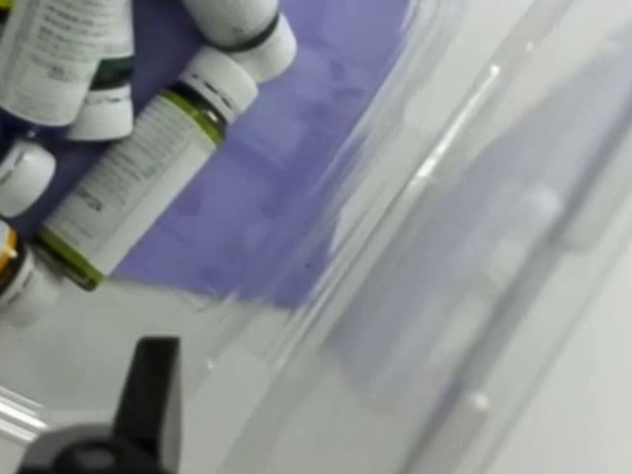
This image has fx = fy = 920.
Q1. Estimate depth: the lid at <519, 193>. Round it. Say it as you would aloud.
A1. thirty-seven centimetres

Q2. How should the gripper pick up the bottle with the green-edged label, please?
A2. Gently, across its sides

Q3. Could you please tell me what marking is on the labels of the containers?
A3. Small printed text

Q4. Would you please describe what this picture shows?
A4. Several small labelled bottles with white caps lie together on a purple sheet in a clear plastic container, with part of a dark gripper at the lower left.

